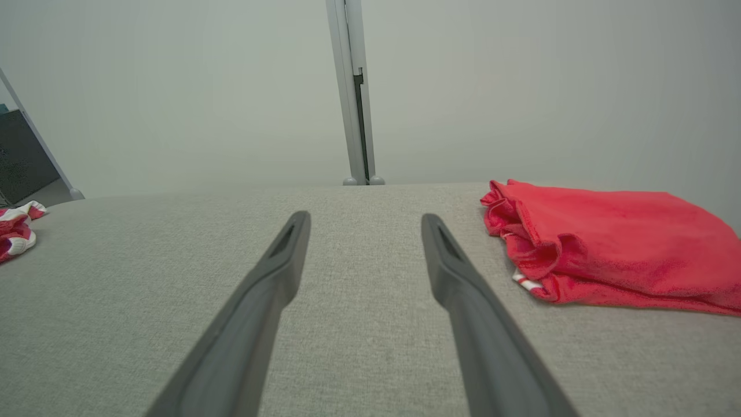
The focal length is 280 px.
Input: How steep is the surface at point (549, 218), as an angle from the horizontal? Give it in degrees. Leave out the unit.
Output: 16
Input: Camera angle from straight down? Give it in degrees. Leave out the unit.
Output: 58
